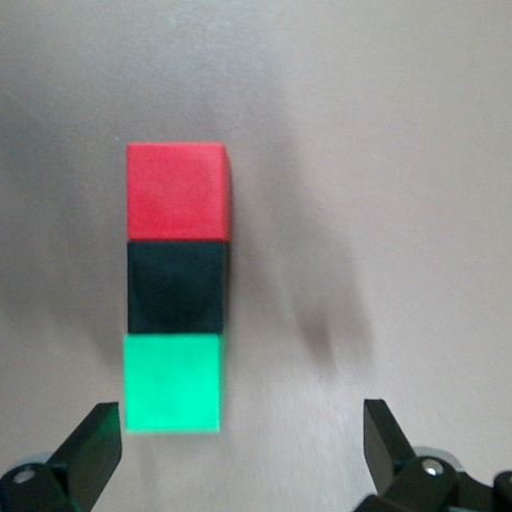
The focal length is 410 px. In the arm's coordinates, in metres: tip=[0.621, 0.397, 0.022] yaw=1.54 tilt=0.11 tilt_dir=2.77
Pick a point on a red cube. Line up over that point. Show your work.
Red cube: at (178, 192)
Spot straight below the gripper: (243, 392)
Gap right in the picture ≈ -0.020 m
Gap up in the picture ≈ 0.082 m
Picture right, in the arm's axes = (cos(yaw), sin(yaw)) = (cos(1.54), sin(1.54)) = (0.031, 1.000)
Picture up, in the arm's axes = (-sin(yaw), cos(yaw)) = (-1.000, 0.031)
Move = gap right × picture right + gap up × picture up = -0.020 × (0.031, 1.000) + 0.082 × (-1.000, 0.031) = (-0.083, -0.017) m
Target = tip + move = (0.621, 0.397) + (-0.083, -0.017) = (0.538, 0.380) m
Length of the move = √((-0.083)² + (-0.017)²) = 0.085 m
Already lined up (within 0.02 m)? 0.085 ≥ 0.02, so no
